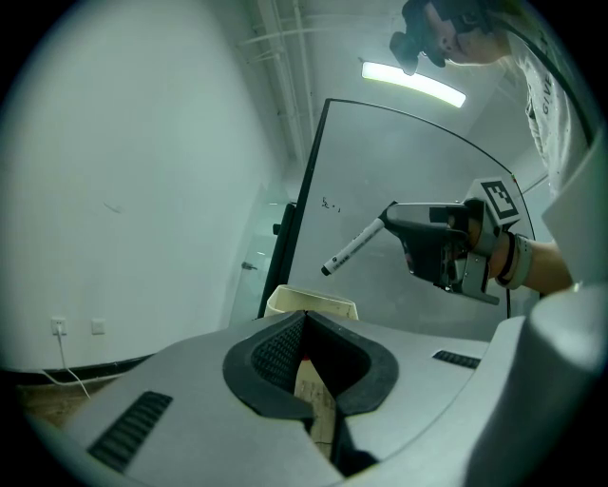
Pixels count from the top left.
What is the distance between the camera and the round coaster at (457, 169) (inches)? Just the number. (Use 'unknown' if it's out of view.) unknown
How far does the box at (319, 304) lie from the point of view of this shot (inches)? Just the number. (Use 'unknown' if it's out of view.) 8.2
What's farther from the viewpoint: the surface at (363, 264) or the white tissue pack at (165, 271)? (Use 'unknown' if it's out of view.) unknown
